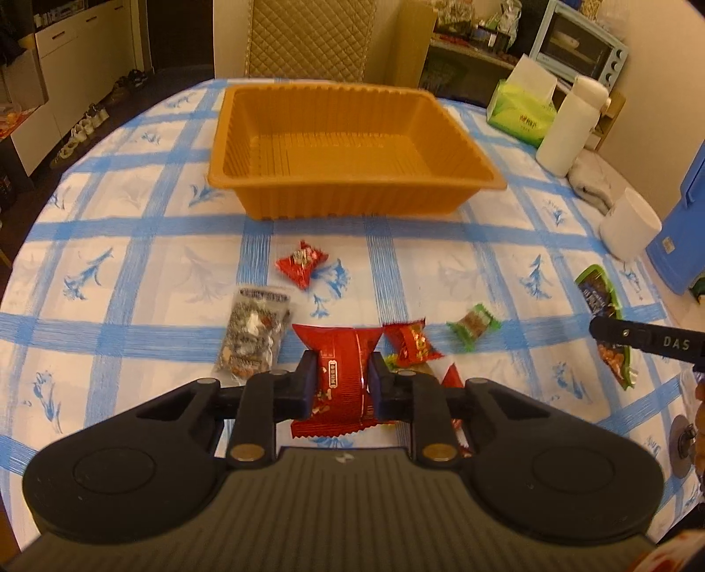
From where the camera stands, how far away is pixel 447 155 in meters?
0.363

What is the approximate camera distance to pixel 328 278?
27.4 cm

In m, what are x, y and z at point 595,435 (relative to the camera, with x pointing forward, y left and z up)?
(0.053, -0.059, -0.037)

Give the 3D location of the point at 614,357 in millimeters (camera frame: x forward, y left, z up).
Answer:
(191, -216, -63)

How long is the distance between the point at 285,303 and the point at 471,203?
0.851 ft

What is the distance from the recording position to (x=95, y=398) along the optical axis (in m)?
0.181

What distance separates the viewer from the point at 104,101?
175.6 cm

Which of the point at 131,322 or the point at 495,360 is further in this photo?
the point at 495,360

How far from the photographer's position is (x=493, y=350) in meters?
0.255

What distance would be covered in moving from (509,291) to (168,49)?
3.345m

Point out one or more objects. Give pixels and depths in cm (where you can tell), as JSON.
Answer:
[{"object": "empty orange tray", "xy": [352, 193], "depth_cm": 28.1}, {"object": "large red snack packet", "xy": [341, 365], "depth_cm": 13.6}, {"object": "clear nut packet", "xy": [253, 336]}, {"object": "quilted chair", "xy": [308, 39], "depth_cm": 90.6}, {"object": "green candy", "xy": [474, 325], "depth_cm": 25.0}, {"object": "small red candy", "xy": [302, 263], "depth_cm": 26.1}]

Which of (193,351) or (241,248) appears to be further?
(241,248)

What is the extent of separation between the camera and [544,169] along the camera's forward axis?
47.3cm

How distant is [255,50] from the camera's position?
2.960 ft

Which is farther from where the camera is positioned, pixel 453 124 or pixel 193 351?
pixel 453 124

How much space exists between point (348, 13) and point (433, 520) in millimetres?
1230

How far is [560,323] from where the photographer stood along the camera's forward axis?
0.281m

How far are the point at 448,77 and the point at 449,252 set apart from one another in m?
1.256
